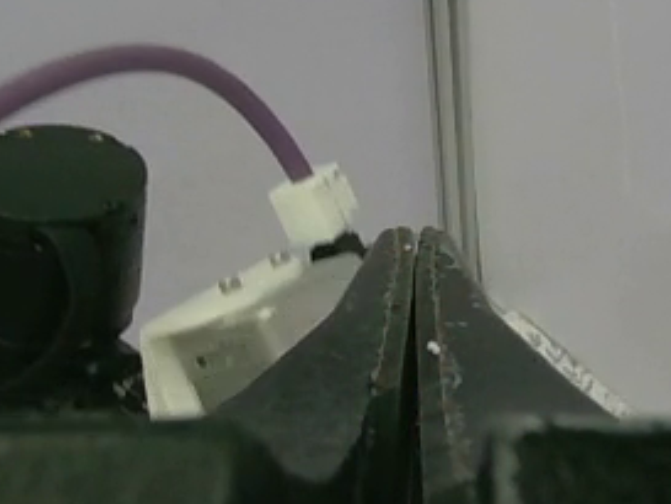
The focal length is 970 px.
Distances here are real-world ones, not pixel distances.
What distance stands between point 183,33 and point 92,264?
522 millimetres

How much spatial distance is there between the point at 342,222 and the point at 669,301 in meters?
0.580

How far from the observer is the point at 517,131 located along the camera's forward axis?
0.877m

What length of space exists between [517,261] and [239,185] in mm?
297

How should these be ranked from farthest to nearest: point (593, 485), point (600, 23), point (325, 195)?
point (600, 23) → point (325, 195) → point (593, 485)

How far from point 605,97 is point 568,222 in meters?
0.155

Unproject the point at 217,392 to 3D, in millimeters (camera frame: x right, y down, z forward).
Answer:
(-30, 35, 256)

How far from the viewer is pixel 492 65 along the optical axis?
2.840 ft

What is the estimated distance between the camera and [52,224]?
0.924 feet

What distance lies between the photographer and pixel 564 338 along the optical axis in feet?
3.122

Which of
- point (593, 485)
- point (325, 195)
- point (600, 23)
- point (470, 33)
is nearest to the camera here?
point (593, 485)

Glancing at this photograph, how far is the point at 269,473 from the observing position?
38mm

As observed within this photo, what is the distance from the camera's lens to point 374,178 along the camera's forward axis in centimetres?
94.9

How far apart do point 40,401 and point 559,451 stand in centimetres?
30.4

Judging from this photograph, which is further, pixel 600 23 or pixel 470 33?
pixel 470 33

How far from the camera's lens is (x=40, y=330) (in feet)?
0.979

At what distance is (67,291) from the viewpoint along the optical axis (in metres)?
0.291

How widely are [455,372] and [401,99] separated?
84.2cm

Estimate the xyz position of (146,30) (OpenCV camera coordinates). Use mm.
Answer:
(-150, -176, 765)

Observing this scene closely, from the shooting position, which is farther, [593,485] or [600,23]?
[600,23]

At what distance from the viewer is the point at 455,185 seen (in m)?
0.982

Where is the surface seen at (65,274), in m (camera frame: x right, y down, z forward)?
(-0.077, 0.006, 0.288)
